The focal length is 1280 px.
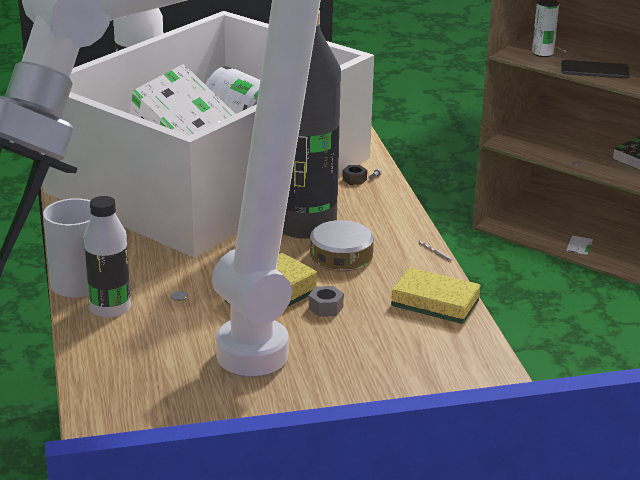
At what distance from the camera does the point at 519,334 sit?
291.1cm

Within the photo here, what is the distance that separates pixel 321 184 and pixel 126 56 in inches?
15.38

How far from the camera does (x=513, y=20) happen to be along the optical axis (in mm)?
3153

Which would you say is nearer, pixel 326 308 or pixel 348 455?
pixel 348 455

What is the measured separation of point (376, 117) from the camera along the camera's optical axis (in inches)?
155.84

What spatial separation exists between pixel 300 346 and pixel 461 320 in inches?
8.08

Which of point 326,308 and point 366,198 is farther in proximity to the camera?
point 366,198

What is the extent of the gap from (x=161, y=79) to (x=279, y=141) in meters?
0.50

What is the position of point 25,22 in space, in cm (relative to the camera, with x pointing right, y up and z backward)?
(-51.2, 37.8, -221.8)

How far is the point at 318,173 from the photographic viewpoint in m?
1.71

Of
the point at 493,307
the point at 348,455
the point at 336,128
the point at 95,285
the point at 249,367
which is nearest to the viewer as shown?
the point at 348,455

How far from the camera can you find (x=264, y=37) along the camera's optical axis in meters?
2.01

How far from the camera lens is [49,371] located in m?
2.75

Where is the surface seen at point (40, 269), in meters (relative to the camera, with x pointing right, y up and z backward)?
(-0.685, -0.072, -3.126)

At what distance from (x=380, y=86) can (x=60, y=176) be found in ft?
8.05

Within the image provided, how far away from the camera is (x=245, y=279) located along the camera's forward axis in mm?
1420

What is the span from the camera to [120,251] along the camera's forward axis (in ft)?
5.06
